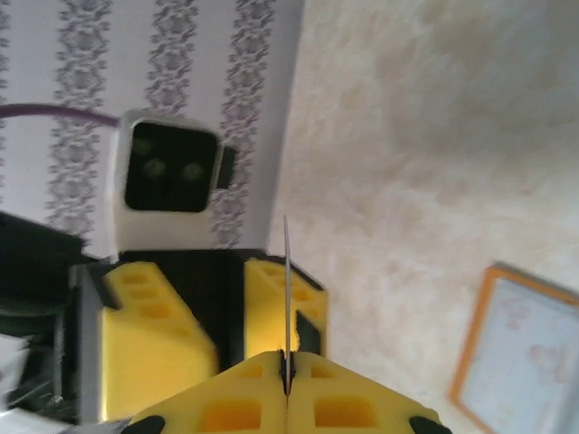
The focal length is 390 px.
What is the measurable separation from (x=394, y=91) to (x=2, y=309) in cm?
36.7

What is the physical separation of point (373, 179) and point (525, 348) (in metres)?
0.23

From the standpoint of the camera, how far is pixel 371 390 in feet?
0.23

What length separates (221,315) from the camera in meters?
0.20

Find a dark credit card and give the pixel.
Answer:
(287, 282)

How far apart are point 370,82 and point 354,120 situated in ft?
0.15

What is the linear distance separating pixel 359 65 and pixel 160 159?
1.172 ft

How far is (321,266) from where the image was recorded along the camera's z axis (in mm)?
503

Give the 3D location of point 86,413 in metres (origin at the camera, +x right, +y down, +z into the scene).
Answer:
(-0.066, 0.064, 0.123)

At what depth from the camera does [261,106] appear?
2.386ft

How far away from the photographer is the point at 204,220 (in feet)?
0.64

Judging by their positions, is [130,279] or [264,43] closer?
[130,279]

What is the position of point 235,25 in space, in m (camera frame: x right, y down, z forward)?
(-0.094, -0.337, 0.685)

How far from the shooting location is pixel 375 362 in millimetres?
374

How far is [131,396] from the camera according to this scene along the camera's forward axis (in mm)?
109

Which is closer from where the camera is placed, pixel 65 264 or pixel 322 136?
pixel 65 264

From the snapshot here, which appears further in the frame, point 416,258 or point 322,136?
point 322,136

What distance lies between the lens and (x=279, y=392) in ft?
0.23
